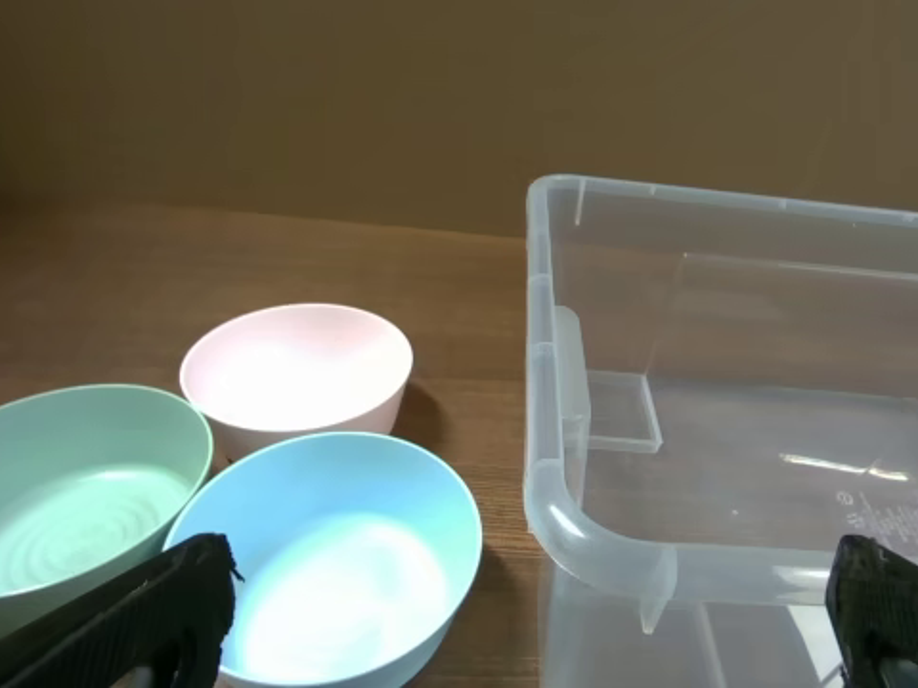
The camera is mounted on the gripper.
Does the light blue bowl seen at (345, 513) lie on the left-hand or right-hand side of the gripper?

Left.

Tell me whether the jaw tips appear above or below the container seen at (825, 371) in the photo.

Below.

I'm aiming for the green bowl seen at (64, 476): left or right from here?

Left.

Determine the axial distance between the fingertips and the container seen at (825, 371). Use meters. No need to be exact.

About 0.31 meters.

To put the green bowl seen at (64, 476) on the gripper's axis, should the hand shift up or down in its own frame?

Down.

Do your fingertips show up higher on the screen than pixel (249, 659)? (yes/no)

Yes.

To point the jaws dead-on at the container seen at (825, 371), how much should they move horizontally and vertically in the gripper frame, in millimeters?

200 millimeters to the right, 132 millimeters down.

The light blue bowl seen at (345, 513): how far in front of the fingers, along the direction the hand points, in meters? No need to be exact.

About 0.16 meters.

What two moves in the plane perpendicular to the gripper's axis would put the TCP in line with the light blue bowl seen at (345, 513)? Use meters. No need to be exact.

0.09 meters to the left, 0.13 meters down.

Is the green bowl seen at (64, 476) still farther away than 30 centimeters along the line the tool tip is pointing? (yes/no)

No.

